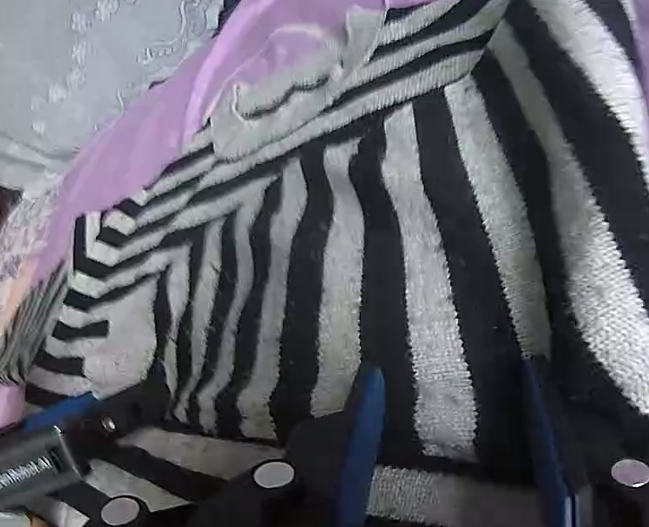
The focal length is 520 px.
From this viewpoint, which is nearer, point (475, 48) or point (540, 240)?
point (540, 240)

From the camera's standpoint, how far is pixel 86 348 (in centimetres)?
32.9

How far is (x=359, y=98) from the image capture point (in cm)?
24.9

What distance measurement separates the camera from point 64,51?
2.396 feet

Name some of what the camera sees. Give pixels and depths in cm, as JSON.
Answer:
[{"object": "sweater", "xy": [454, 195], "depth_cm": 15.3}]

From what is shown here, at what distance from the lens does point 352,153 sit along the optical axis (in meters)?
0.217

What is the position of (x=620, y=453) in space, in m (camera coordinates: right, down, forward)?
(0.048, 0.033, 0.074)

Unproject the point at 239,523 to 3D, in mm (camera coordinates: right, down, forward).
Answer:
(-15, 39, 73)

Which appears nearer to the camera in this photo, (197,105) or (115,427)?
(115,427)

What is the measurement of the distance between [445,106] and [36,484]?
8.54 inches

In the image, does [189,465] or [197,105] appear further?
[197,105]

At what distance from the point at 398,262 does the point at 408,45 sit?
0.480 feet

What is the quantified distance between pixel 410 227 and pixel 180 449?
12.0 cm

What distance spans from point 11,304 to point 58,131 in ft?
1.238

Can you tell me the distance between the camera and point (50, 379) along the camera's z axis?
1.121ft

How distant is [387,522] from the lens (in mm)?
111

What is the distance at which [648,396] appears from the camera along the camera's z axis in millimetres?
79

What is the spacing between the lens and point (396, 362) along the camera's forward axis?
129 millimetres
